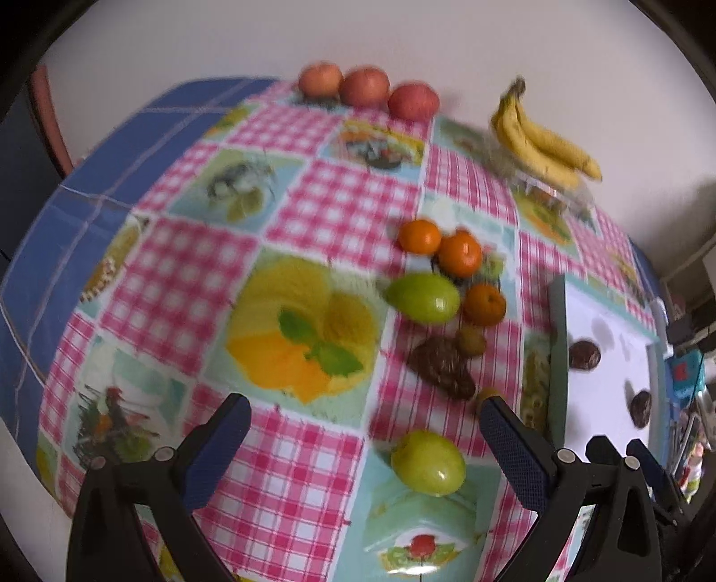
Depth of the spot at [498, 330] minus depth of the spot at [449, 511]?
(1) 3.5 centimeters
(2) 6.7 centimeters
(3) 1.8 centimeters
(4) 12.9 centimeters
2
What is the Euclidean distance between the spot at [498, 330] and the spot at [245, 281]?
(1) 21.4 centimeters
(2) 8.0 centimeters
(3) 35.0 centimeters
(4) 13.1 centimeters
1
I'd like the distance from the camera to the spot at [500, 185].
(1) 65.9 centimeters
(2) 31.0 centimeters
2
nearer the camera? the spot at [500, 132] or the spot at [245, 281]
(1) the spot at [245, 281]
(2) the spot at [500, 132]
1
